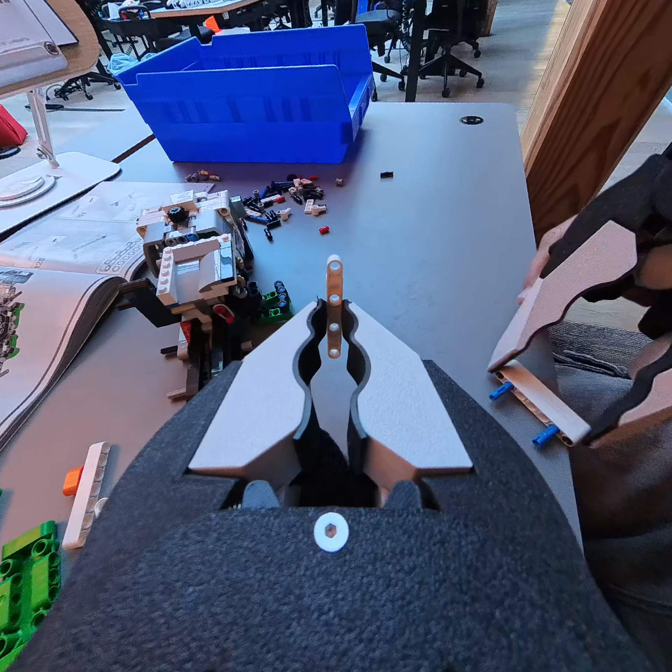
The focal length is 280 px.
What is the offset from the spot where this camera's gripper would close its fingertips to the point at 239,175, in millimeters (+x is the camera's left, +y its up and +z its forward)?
(133, 206, 236)

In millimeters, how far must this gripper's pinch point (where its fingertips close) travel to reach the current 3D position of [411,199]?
237

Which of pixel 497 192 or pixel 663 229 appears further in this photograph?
pixel 497 192

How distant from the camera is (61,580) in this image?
14.6 cm

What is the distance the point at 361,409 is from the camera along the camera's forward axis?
0.078m

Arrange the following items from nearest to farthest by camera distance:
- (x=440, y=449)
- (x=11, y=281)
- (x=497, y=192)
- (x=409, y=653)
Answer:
(x=409, y=653) < (x=440, y=449) < (x=11, y=281) < (x=497, y=192)

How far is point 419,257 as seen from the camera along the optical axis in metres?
0.266

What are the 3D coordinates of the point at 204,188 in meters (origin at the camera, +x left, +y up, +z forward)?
(0.172, 0.193, 0.370)

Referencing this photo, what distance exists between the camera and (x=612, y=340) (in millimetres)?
1009

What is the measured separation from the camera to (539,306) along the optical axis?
0.542 ft

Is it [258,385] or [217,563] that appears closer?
[217,563]

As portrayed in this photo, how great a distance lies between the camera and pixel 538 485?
0.199 ft

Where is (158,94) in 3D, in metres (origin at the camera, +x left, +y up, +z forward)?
(0.220, 0.298, 0.349)

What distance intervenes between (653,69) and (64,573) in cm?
95.6

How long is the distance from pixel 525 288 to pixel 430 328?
0.249ft

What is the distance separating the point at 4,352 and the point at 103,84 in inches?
224.09

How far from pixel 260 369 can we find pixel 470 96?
11.271 ft

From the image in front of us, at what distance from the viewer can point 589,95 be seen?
52.7cm

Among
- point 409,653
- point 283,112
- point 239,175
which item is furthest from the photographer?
point 239,175

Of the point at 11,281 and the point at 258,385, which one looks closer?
the point at 258,385

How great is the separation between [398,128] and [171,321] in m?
0.448

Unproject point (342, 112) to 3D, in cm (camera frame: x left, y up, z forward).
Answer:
(-0.8, 26.1, 33.0)

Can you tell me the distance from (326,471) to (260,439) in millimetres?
110

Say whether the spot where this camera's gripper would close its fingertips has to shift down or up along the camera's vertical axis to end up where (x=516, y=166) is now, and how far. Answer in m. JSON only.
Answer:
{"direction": "up", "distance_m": 0.194}

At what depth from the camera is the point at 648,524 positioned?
0.247 meters

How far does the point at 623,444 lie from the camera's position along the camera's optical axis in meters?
0.263

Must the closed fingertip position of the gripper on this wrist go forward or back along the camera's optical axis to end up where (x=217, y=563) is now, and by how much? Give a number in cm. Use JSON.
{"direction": "back", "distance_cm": 10.7}
